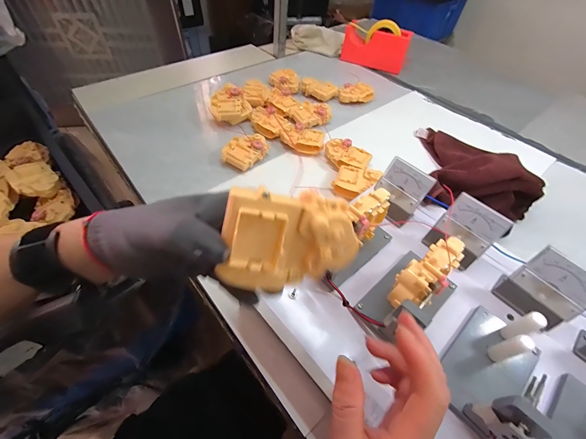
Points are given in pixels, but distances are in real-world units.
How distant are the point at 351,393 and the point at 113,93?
802 mm

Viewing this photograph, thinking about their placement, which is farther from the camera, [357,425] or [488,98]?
[488,98]

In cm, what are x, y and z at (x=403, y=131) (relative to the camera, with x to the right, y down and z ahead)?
(27.0, -21.4, 66.4)

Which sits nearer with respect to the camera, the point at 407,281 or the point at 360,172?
the point at 407,281

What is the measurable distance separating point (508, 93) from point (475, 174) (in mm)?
629

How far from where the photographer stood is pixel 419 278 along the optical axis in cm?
26.3

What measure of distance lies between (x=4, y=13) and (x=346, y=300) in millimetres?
1061

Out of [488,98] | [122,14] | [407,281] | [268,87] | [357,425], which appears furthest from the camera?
[122,14]

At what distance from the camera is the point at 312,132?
60.0cm

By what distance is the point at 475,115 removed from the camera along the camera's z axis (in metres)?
0.740

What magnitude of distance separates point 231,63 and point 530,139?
871mm

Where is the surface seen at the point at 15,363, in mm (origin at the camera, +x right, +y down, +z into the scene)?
(-377, 196, 371)

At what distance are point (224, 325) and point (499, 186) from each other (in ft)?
1.612

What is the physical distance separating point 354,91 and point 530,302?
60.3 centimetres

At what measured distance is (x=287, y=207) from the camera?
0.181 meters

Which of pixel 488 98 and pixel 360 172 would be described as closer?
pixel 360 172

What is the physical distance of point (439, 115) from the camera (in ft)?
2.384

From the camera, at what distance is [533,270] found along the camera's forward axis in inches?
12.28

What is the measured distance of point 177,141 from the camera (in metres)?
0.711

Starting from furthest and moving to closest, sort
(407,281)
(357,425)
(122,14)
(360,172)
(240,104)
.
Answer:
(122,14) > (240,104) > (360,172) > (407,281) > (357,425)

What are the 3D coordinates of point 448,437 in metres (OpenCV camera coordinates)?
(0.145, 0.202, 0.253)

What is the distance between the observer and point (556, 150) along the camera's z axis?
2.241 ft

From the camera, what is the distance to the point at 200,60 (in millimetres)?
815
